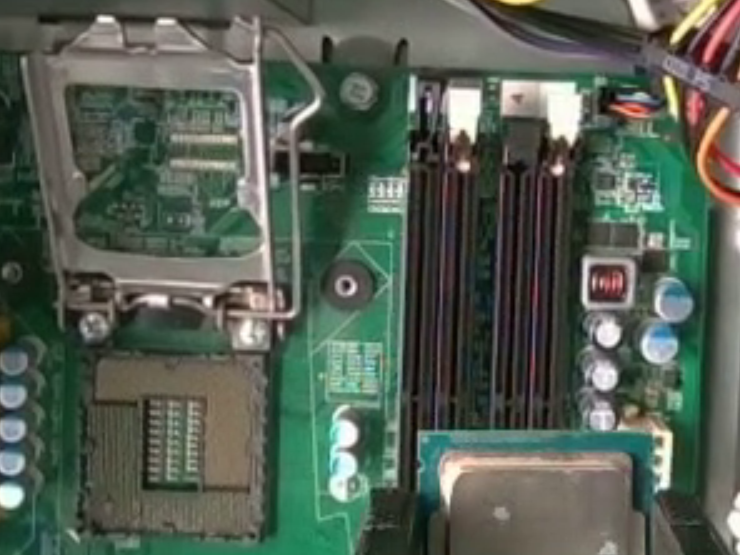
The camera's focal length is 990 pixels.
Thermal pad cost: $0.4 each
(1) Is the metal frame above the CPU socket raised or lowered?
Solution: Raised
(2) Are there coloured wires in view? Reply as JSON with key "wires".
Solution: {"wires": true}
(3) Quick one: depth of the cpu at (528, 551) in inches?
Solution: 6.3 inches.
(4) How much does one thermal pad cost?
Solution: One thermal pad costs $0.4.
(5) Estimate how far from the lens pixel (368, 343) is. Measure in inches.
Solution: 8.9 inches.
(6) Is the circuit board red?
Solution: No, it's green.
